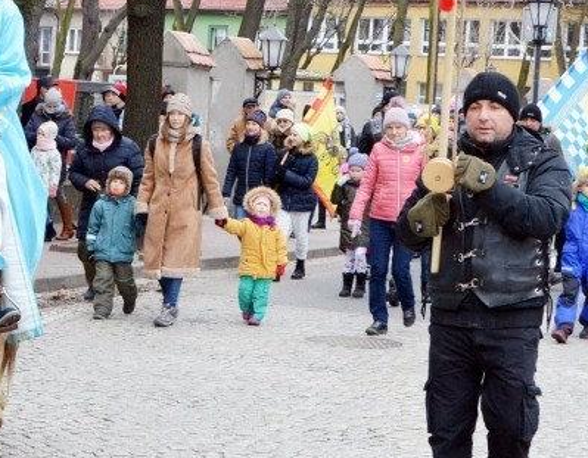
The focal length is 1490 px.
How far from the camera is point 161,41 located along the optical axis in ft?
58.9

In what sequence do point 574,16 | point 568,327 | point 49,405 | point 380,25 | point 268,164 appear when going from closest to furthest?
point 49,405 → point 568,327 → point 268,164 → point 574,16 → point 380,25

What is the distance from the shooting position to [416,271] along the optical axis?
17493 millimetres

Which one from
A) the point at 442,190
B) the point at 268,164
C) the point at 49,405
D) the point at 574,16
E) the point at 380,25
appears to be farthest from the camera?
the point at 380,25

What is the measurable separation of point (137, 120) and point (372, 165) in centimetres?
541

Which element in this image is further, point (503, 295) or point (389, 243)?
point (389, 243)

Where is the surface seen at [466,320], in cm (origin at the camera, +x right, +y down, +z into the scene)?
(65, 34, 564)

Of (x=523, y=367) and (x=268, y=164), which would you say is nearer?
(x=523, y=367)

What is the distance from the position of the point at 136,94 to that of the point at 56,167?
142 cm

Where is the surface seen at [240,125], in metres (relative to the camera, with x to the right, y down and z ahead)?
(-0.72, -1.39, 20.13)

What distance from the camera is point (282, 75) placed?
111 feet

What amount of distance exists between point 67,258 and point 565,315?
6363mm

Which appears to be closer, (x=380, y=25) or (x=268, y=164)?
(x=268, y=164)

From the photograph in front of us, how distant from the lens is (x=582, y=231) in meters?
13.0

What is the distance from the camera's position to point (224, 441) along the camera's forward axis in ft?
25.4

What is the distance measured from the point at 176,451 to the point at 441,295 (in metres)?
2.23

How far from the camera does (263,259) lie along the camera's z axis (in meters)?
12.5

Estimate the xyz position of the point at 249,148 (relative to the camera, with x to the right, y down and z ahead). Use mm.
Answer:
(-528, -968, 17817)

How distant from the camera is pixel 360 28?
75.8 meters

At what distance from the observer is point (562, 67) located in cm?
4804

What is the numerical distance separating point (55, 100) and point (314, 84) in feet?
103

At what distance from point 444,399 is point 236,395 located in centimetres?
356

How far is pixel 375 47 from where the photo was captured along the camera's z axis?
246 ft
